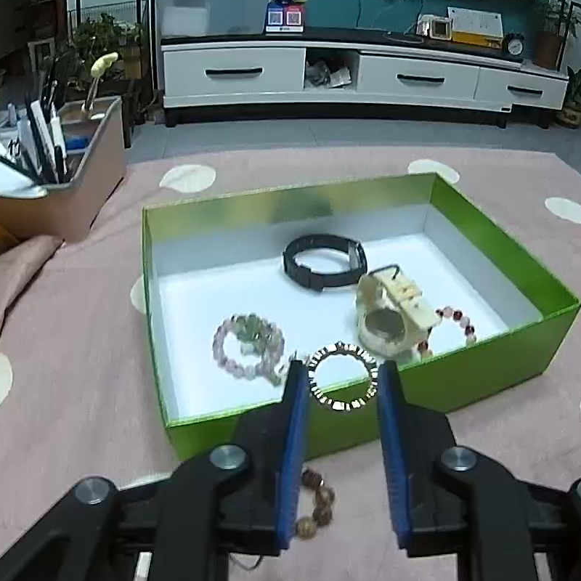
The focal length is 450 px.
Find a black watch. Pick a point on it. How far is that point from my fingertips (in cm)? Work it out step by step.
Where the fingertips would meet: at (339, 375), depth ≈ 13.1 cm
Black watch: at (310, 279), depth ≈ 37.1 cm
Ahead = object depth − fingertip depth = 37.1 − 13.1 = 24.0 cm
Right of the fingertips ≈ -2.5 cm
Down from the fingertips ≈ -1.8 cm
Total distance = √(ahead² + right² + down²) = √(24.0² + (-2.5)² + (-1.8)²) = 24.2 cm
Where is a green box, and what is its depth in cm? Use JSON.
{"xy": [447, 380], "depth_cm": 25.4}
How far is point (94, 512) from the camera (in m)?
0.055
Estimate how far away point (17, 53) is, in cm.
261.6
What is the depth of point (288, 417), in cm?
8.9
